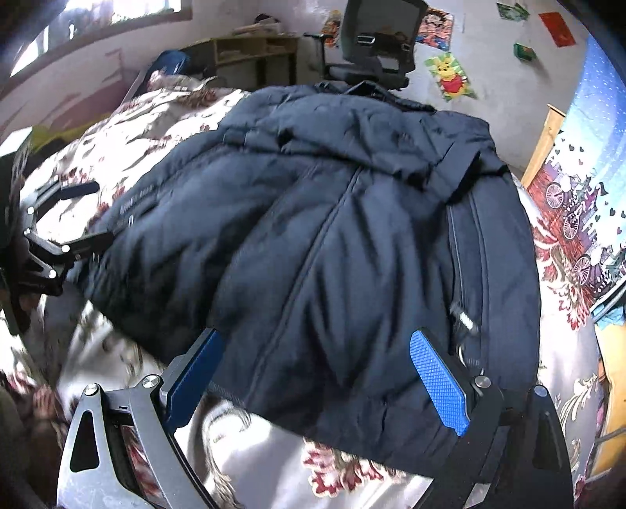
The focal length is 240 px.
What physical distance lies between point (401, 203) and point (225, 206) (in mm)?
168

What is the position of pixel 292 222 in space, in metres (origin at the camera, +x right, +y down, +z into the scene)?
(-0.019, -0.039, 0.215)

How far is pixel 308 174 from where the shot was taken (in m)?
0.27

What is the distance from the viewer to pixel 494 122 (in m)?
1.30

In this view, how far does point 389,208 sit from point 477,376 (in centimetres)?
17.4

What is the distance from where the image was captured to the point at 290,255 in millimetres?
189

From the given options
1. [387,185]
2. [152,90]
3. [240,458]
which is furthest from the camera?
[152,90]

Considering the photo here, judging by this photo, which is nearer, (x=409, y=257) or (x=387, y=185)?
(x=409, y=257)

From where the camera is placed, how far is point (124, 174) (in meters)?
0.32

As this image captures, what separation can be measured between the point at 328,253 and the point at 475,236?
16.5cm

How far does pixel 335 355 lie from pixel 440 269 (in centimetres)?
11.6

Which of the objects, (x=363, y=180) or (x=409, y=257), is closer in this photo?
(x=409, y=257)

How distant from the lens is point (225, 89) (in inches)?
23.61

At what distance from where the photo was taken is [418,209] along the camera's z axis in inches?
8.52

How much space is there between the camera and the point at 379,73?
829 mm

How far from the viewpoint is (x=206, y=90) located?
0.55m

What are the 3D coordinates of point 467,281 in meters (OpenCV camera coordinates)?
(0.138, 0.015, 0.186)

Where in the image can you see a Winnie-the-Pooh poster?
[450,76]
